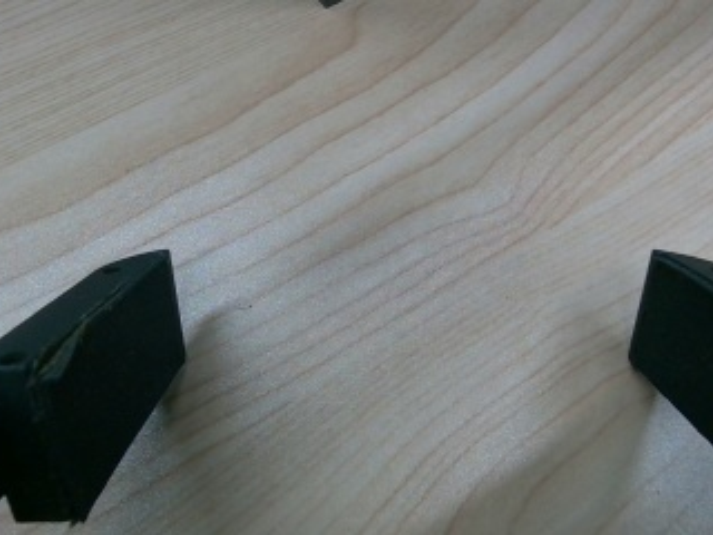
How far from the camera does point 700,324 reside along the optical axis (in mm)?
75

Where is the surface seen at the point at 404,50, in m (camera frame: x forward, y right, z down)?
(0.150, 0.015, -0.068)

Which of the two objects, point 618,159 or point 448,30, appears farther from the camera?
point 448,30

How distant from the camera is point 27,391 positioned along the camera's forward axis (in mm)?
59

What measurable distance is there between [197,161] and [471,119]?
0.255ft

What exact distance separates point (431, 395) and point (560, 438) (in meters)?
0.028

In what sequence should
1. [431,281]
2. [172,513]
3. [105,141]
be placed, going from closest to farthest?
1. [172,513]
2. [431,281]
3. [105,141]

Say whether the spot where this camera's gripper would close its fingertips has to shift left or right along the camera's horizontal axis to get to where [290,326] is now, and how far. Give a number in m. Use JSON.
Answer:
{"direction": "left", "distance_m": 0.028}

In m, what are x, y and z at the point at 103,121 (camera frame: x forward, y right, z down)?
(0.140, -0.073, -0.042)

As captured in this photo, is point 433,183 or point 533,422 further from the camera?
point 433,183

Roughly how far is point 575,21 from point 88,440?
0.175 m

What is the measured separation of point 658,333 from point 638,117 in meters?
0.083

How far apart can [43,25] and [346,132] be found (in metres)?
0.109

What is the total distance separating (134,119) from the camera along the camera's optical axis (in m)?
0.140

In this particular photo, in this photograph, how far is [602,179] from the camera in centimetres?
13.0

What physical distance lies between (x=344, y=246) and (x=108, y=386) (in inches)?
2.51

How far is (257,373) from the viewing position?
0.108m

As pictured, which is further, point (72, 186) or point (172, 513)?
point (72, 186)

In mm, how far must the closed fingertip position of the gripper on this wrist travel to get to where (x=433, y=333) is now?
14

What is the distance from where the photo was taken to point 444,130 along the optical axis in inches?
5.35

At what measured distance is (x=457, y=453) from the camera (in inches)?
3.93

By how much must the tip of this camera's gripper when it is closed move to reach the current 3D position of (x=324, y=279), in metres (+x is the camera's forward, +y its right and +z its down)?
(0.006, -0.020, 0.001)

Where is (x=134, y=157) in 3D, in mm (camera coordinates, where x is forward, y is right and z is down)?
(134, -61, -30)

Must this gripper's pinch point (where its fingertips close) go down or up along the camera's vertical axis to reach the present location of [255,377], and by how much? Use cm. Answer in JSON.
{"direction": "down", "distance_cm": 2.2}

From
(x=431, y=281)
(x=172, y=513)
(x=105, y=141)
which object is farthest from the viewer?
(x=105, y=141)

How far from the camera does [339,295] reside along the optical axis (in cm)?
11.6

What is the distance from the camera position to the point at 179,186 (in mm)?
130
